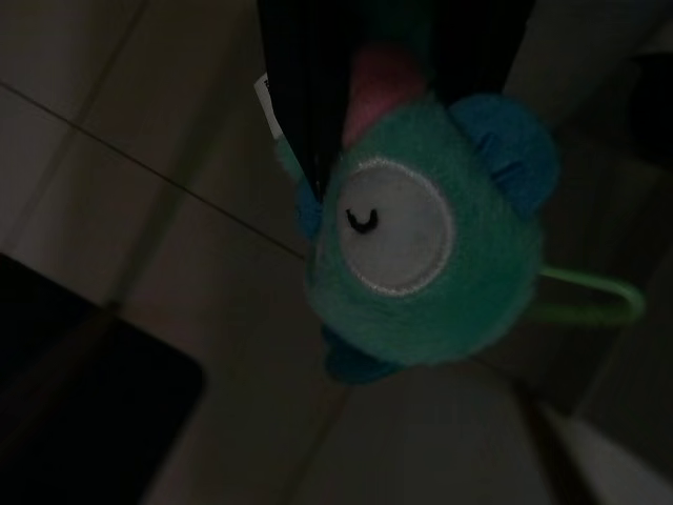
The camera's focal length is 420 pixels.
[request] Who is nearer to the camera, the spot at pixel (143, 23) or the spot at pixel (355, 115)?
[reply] The spot at pixel (355, 115).
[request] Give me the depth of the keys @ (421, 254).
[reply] About 66 mm.
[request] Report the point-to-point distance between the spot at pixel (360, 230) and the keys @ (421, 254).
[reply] About 11 mm.
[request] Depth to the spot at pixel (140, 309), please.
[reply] About 707 mm.
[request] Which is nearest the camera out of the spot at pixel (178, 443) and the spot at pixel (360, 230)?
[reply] The spot at pixel (360, 230).
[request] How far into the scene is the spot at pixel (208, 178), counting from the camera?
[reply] About 697 mm.
